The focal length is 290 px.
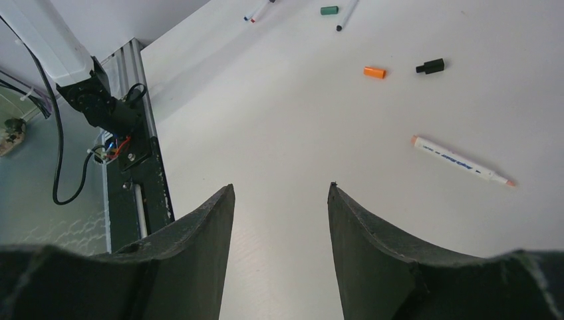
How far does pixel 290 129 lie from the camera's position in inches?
17.08

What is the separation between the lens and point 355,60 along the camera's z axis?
0.44 meters

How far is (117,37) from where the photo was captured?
0.73m

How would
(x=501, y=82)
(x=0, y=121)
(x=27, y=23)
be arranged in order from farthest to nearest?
1. (x=0, y=121)
2. (x=27, y=23)
3. (x=501, y=82)

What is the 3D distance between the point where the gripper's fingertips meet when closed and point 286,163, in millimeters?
263

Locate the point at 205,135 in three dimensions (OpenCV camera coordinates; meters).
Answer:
(-0.136, -0.042, 0.497)

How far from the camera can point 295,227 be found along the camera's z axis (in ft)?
1.20

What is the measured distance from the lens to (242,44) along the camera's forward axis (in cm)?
56.6

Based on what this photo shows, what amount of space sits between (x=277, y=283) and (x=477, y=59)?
38.1cm

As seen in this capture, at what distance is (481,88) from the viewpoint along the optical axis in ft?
1.15

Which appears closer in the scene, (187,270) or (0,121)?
(187,270)

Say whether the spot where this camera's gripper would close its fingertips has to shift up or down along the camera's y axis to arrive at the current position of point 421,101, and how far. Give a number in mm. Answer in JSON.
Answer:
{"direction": "up", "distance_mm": 93}

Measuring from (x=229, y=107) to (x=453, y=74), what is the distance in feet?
1.13

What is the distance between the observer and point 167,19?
2.458 ft

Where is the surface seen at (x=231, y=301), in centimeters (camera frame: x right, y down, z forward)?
(-6.6, 17.6, 35.6)

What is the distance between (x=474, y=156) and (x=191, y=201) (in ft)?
1.28

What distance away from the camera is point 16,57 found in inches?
26.62

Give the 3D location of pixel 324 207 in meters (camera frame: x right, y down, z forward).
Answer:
(0.051, 0.059, 0.362)

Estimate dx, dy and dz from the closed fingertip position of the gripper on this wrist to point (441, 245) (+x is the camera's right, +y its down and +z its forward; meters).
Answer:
(0.165, 0.072, 0.147)

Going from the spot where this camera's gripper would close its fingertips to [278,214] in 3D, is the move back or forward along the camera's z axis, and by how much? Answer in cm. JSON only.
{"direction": "forward", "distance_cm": 23.3}

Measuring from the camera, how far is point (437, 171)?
329mm

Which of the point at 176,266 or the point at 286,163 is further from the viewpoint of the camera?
the point at 286,163

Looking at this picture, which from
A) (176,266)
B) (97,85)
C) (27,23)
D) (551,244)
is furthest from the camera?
(97,85)

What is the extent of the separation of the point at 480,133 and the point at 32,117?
40.37 inches

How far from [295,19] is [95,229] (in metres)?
0.52

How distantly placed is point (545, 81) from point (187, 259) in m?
0.42

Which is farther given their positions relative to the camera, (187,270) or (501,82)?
(501,82)
